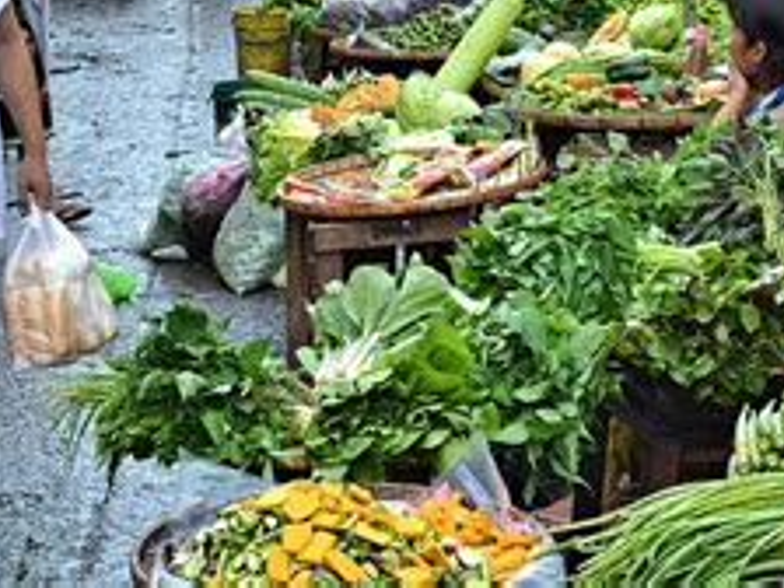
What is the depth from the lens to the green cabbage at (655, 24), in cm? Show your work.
Opposite edges: (625, 28), (684, 28)
True size parallel to the image plane ~ 24.5 cm
Apparent size = 684 - 625 = 59 px
Focal length ~ 2410 px
Distance from the camera = focal length * true size / apparent size = 2410 * 24.5 / 59 = 1000.8 cm
